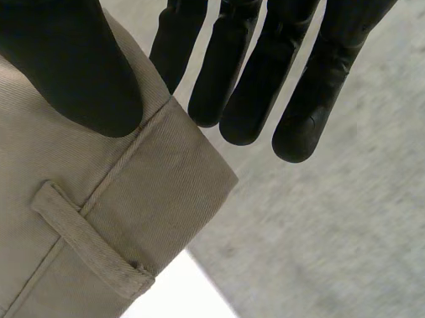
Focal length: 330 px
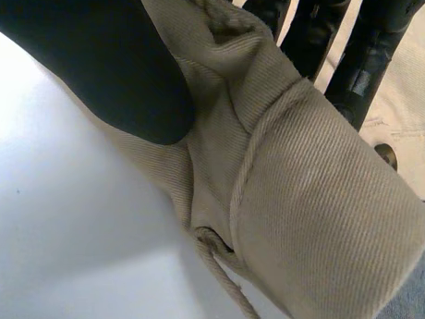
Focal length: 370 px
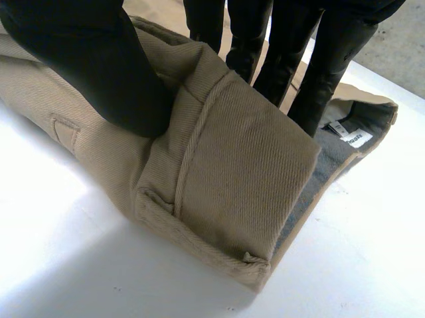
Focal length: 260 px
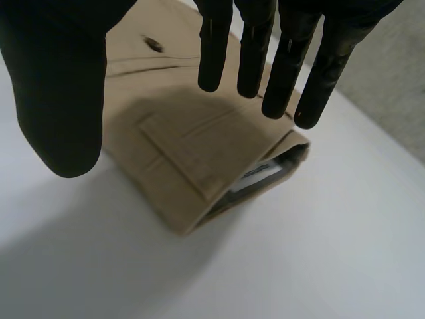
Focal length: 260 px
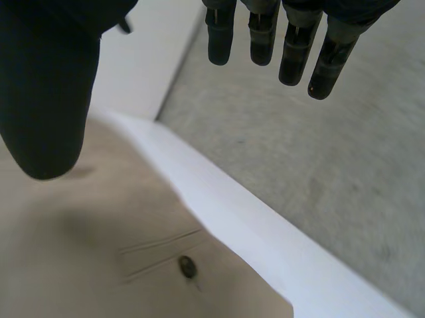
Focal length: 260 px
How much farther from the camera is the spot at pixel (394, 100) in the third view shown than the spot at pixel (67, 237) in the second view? 10.7 inches
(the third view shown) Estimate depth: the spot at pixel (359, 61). around 24.6 inches
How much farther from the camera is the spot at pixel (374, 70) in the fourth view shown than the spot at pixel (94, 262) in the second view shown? 12.4 inches
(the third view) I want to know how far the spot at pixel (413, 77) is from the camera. around 22.8 inches
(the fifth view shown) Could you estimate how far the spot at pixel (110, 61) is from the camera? around 28.7 inches
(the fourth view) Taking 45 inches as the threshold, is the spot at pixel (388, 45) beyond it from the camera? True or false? false
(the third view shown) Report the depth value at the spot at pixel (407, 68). around 22.8 inches
